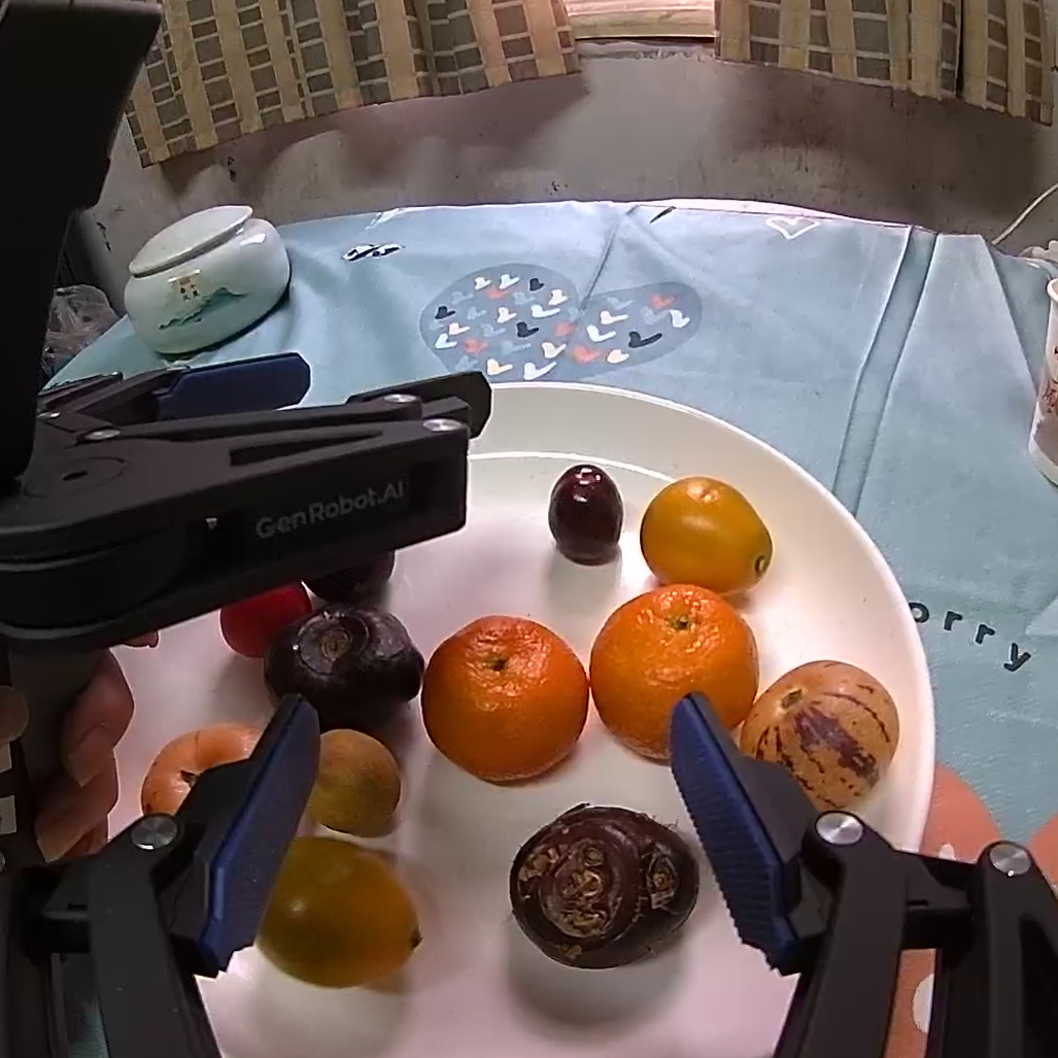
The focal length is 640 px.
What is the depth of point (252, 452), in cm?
9.1
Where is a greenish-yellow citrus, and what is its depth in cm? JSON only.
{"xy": [338, 911], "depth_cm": 11.7}
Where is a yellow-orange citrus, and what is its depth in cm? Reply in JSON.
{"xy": [706, 535], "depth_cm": 18.0}
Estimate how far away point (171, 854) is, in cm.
6.9
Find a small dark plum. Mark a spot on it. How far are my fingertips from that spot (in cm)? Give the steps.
Where the fingertips would meet: pixel (503, 717), depth ≈ 12.9 cm
Small dark plum: pixel (585, 516), depth ≈ 20.8 cm
Forward = object depth - fingertip depth = 20.8 - 12.9 = 7.9 cm
Right of the fingertips ≈ 2.8 cm
Down from the fingertips ≈ -4.5 cm
Straight-line distance = √(forward² + right² + down²) = √(7.9² + 2.8² + (-4.5)²) = 9.5 cm
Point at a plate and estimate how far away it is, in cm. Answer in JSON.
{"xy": [838, 530], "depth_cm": 18.1}
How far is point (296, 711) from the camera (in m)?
0.111
